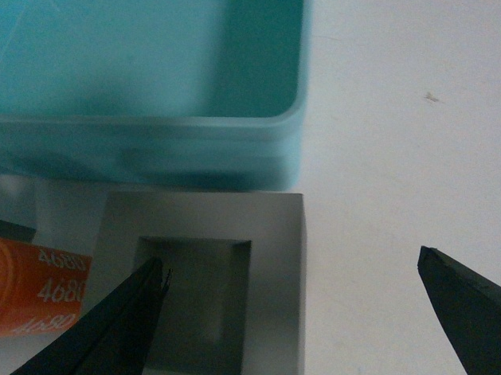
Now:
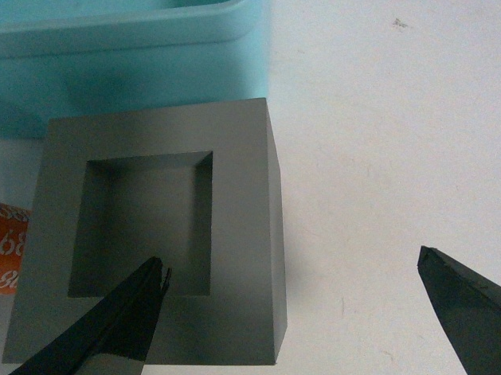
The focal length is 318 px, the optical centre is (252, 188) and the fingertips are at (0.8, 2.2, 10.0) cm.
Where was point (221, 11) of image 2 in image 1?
[269, 124]
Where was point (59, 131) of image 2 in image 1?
[116, 209]
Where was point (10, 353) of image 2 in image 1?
out of view
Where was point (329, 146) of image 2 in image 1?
[355, 213]
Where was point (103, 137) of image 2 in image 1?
[155, 218]
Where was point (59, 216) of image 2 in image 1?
[111, 284]
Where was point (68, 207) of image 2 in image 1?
[119, 276]
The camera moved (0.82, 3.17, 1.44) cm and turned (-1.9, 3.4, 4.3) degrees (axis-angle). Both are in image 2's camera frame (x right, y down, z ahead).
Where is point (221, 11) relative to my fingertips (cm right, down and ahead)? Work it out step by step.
In image 1: (269, 124)
Lens distortion: small
Corrected for the turn = (269, 124) rotated by (1.9, -3.4, -4.3) degrees = (245, 113)
Parallax in y = 113 - 11 = 102 px
Pixels from centre = 113 - 188 = -75 px
Depth = (focal length * move down - pixels from centre * move ahead) / parallax = (318 * 3.17 - (-75) * 1.44) / 102 = (1008.06 - (-108)) / 102 = 1116.06 / 102 = 10.9 cm
Right of the camera = (x - centre x) * depth / focal length = (221 - 252) * 10.9 / 318 = -1.1 cm
Down from the camera = (y - centre y) * depth / focal length = (11 - 188) * 10.9 / 318 = -6.1 cm
Offset = (right, down, depth) - fingertips = (-1.1, -6.1, 10.9) - (0.8, 2.2, 10.0) = (-1.9, -8.3, 0.9) cm
Between the fingers? no
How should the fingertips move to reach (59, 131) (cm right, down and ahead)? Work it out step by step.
In image 1: (116, 209)
Lens distortion: small
Corrected for the turn = (116, 209) rotated by (1.9, -3.4, -4.3) degrees = (95, 210)
Parallax in y = 210 - 131 = 79 px
Pixels from centre = 210 - 188 = 22 px
Depth = (focal length * move down - pixels from centre * move ahead) / parallax = (318 * 3.17 - 22 * 1.44) / 79 = (1008.06 - 31.68) / 79 = 976.38 / 79 = 12.4 cm
Right of the camera = (x - centre x) * depth / focal length = (59 - 252) * 12.4 / 318 = -7.5 cm
Down from the camera = (y - centre y) * depth / focal length = (131 - 188) * 12.4 / 318 = -2.2 cm
Offset = (right, down, depth) - fingertips = (-7.5, -2.2, 12.4) - (0.8, 2.2, 10.0) = (-8.3, -4.4, 2.4) cm
Between the fingers? no
